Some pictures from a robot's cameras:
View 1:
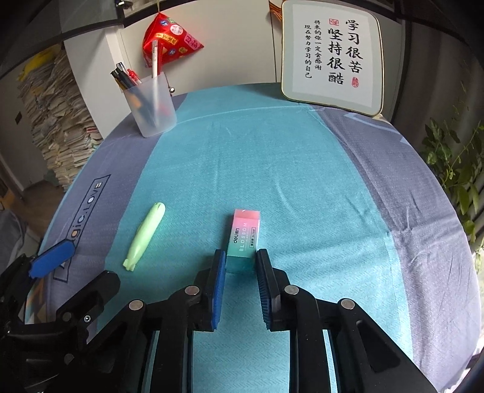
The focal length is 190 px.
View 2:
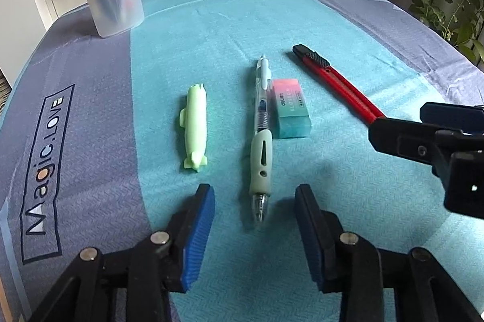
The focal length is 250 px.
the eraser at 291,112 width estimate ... 2 cm
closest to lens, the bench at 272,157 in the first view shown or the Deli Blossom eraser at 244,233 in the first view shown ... The Deli Blossom eraser
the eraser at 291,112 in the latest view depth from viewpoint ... 15 cm
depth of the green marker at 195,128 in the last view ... 14 cm
